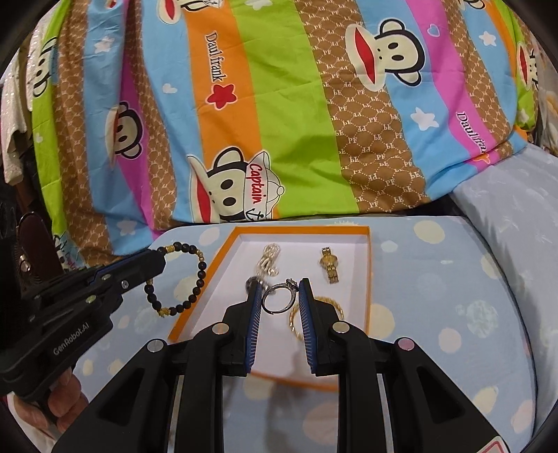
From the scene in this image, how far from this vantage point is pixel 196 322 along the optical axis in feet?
0.815

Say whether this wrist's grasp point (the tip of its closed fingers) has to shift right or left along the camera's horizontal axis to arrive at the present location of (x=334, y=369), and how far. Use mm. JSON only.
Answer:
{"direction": "right", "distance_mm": 18}

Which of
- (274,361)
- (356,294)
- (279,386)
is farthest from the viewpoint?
(356,294)

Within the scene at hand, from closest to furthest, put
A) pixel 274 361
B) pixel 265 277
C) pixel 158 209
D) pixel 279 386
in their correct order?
pixel 279 386 < pixel 274 361 < pixel 265 277 < pixel 158 209

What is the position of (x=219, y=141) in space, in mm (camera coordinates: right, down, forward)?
(-129, -195, 414)

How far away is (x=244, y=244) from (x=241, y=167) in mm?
177

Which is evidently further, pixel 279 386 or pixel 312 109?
pixel 312 109

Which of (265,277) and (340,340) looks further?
(265,277)

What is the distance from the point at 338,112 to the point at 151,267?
15.98 inches

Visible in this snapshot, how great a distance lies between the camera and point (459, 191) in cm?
26.8

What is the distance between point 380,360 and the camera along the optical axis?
62mm

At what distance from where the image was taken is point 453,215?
0.303 m

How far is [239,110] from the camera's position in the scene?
398 mm

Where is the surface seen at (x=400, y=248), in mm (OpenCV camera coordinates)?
(164, 19, 263)

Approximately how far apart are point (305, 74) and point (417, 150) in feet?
0.893

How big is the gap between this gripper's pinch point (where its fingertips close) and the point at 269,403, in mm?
126

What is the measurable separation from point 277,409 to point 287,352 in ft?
0.208

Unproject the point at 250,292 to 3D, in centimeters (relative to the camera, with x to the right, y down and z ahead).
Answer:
(-1.5, 3.0, 10.8)

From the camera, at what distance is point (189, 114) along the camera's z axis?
0.395 meters

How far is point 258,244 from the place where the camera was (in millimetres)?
341

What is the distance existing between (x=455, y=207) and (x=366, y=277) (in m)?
0.247

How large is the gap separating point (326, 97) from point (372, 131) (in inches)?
4.50

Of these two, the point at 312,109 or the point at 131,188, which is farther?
the point at 131,188

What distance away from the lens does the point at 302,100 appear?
1.215ft

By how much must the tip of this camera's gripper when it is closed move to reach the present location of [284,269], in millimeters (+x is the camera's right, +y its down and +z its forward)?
(5, 11, 160)

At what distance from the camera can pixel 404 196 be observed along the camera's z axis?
32.9 centimetres

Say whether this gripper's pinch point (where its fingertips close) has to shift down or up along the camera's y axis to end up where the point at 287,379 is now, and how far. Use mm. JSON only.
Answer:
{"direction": "down", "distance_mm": 103}
